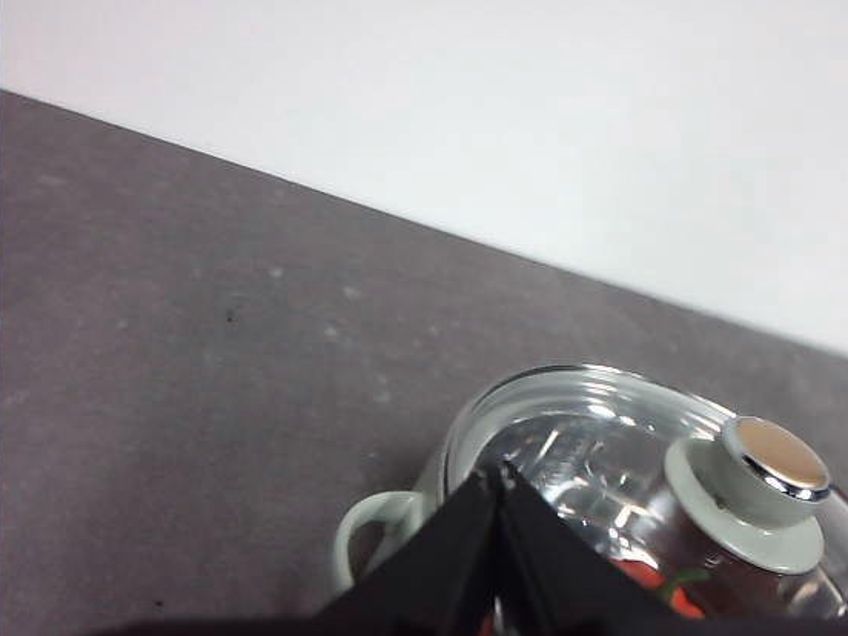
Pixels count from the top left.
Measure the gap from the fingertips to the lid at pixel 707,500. 16.7 cm
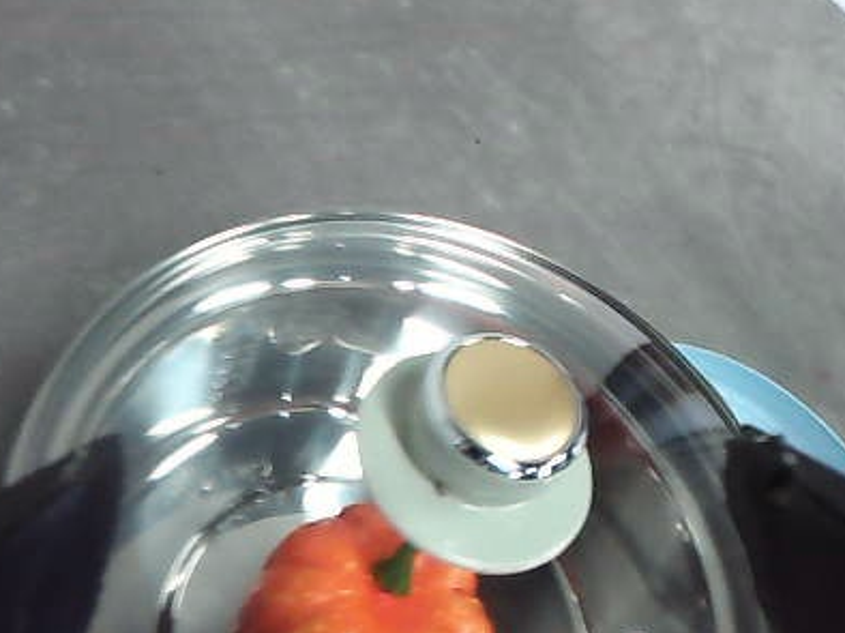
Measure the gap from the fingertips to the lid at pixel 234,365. 22.6 cm
